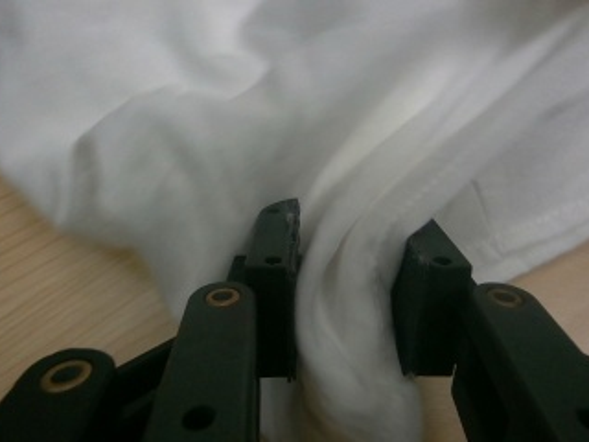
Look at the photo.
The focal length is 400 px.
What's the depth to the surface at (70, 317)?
4.8 in.
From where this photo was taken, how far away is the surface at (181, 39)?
5.3 in.
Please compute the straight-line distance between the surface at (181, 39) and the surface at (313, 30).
1.7 in.
